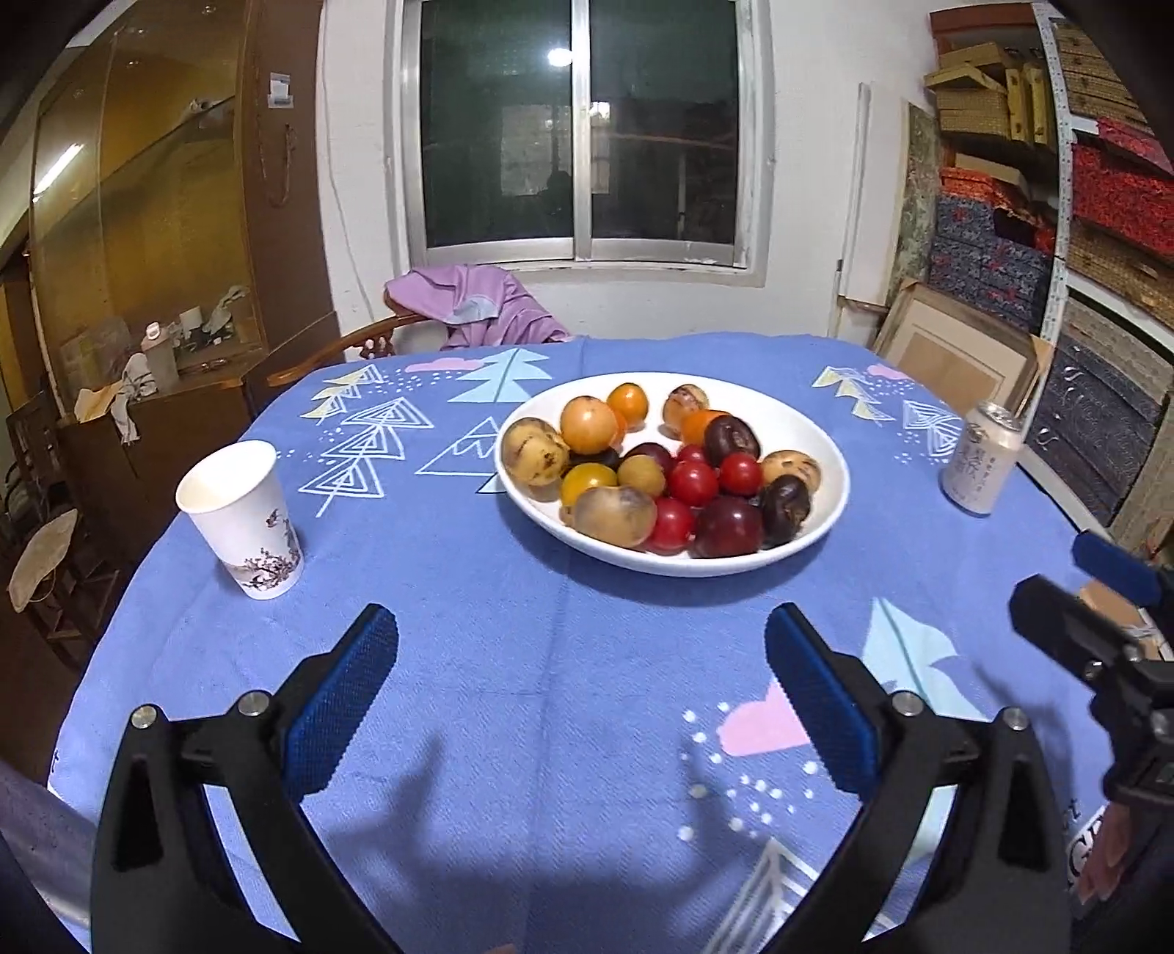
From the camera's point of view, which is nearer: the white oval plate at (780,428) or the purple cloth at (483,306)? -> the white oval plate
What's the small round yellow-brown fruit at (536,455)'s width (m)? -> roughly 0.042 metres
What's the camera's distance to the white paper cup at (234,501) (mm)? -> roughly 190 millimetres
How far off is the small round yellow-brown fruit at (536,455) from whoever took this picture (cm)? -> roughly 27.2 centimetres
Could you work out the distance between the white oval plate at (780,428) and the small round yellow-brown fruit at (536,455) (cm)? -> roughly 22.0 centimetres
